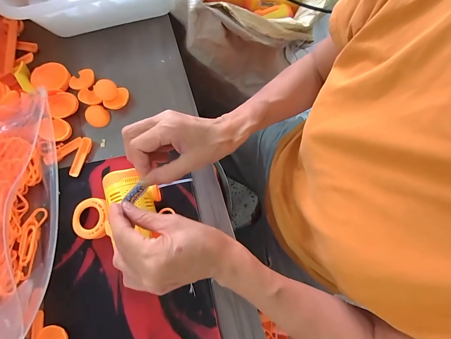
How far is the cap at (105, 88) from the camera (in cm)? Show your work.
Endpoints: (93, 89), (116, 89)
Actual span ≈ 3.8 cm
Span in the image = 116 - 93 = 23 px
Focal length ≈ 240 px
Depth = focal length * actual span / span in the image = 240 * 3.8 / 23 = 39.7 cm
